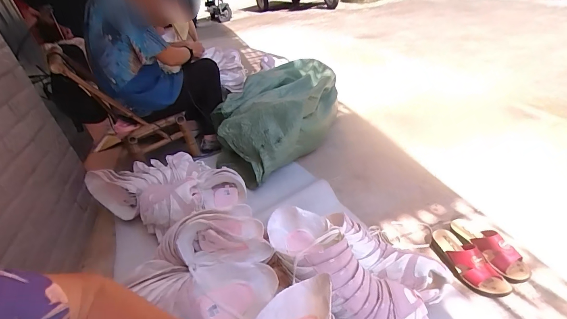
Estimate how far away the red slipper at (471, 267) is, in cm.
86.4
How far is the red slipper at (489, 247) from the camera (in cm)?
89.3
